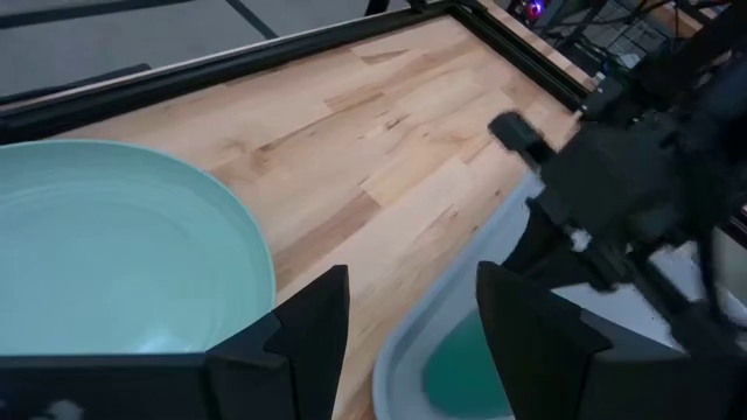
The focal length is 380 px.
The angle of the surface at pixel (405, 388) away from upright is 89°.
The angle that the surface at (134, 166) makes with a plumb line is 47°.
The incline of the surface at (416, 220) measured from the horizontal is 0°.
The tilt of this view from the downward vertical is 40°.
